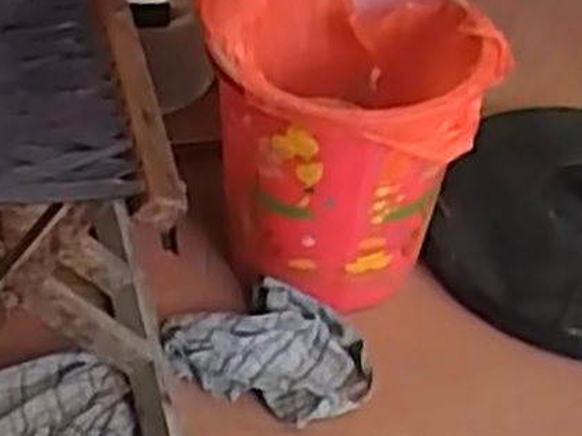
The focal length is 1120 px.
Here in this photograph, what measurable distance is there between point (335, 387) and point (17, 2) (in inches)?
17.12

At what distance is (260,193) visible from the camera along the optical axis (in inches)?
39.51

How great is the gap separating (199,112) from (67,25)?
38.8cm

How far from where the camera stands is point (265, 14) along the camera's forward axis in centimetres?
106.4

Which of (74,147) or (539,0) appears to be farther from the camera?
(539,0)

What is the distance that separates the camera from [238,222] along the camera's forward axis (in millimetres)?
1053

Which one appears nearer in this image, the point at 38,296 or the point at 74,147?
the point at 74,147

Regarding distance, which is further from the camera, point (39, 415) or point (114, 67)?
point (39, 415)

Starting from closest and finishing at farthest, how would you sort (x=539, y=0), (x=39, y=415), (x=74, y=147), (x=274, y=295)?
1. (x=74, y=147)
2. (x=39, y=415)
3. (x=274, y=295)
4. (x=539, y=0)

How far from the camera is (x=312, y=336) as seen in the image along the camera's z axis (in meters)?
1.043

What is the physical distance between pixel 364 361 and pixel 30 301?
330mm

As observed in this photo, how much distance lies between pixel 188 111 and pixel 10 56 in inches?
15.86

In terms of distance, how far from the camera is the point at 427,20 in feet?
3.485

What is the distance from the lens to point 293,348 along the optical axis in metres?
1.027

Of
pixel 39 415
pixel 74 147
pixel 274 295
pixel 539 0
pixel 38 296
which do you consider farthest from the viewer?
pixel 539 0

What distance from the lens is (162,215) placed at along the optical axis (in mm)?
733

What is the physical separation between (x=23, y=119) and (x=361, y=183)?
303mm

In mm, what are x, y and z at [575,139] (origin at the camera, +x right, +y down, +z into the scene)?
(305, -85, 1241)

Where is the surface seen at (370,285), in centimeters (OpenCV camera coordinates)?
(7.5, 6.5, 107.4)

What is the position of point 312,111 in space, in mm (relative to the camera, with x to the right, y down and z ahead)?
(17, -85, 896)

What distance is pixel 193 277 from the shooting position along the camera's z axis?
1108mm

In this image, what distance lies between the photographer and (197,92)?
123.8 centimetres

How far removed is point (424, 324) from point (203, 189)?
1.048 ft
